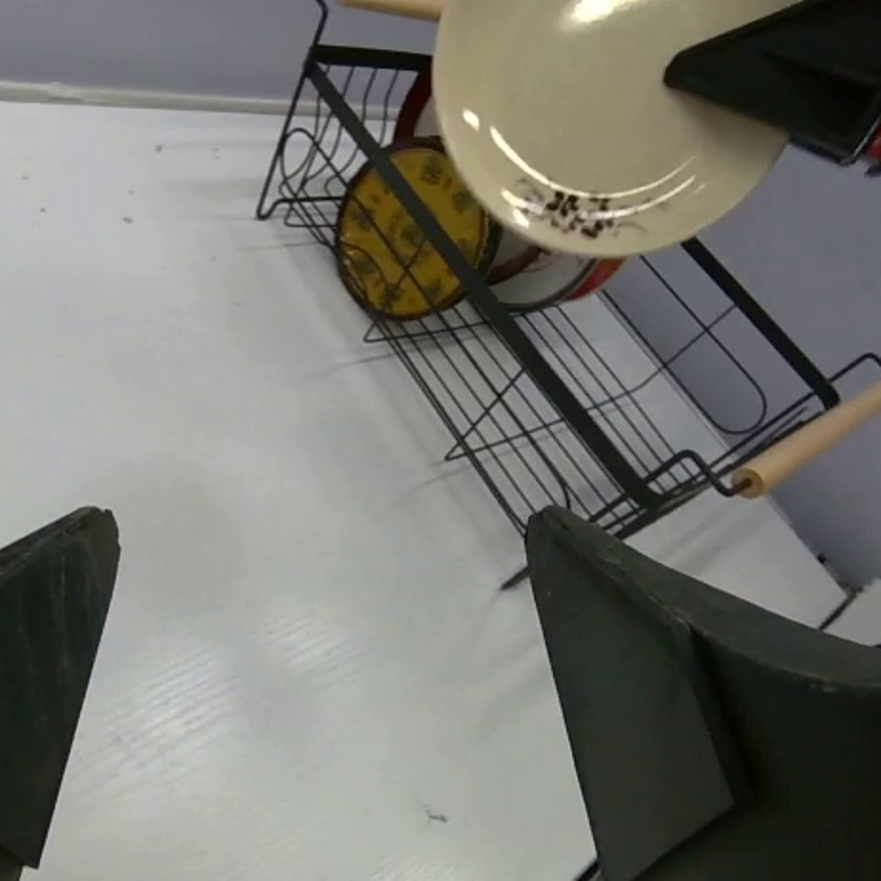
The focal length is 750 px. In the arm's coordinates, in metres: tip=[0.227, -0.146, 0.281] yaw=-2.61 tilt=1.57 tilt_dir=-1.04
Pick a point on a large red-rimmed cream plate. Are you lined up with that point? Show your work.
Large red-rimmed cream plate: at (597, 161)
Going straight down, the gripper lands at: (94, 812)
Error right in the image ~ 0.120 m
Error up in the image ~ 0.207 m
Image right, in the arm's axes = (cos(yaw), sin(yaw)) = (cos(-2.61), sin(-2.61)) = (-0.862, -0.507)
Image up, in the arm's axes = (-sin(yaw), cos(yaw)) = (0.507, -0.862)
Move = error right * image right + error up * image up = 0.120 * (-0.862, -0.507) + 0.207 * (0.507, -0.862) = (0.002, -0.239) m
New position = tip + move = (0.227, -0.146) + (0.002, -0.239) = (0.229, -0.385) m
Distance to move = sqrt(0.002**2 + (-0.239)**2) = 0.239 m
Lined up (within 0.02 m)? 0.239 >= 0.02, so no
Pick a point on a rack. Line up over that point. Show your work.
Rack: at (563, 399)
Going straight down, the gripper lands at: (94, 812)
Error right in the image ~ 0.207 m
Error up in the image ~ 0.216 m
Image right, in the arm's axes = (cos(yaw), sin(yaw)) = (cos(-2.61), sin(-2.61)) = (-0.862, -0.507)
Image up, in the arm's axes = (-sin(yaw), cos(yaw)) = (0.507, -0.862)
Move = error right * image right + error up * image up = 0.207 * (-0.862, -0.507) + 0.216 * (0.507, -0.862) = (-0.069, -0.291) m
New position = tip + move = (0.227, -0.146) + (-0.069, -0.291) = (0.158, -0.437) m
Distance to move = sqrt((-0.069)**2 + (-0.291)**2) = 0.299 m
Lined up before moving (within 0.02 m)? 0.299 >= 0.02, so no
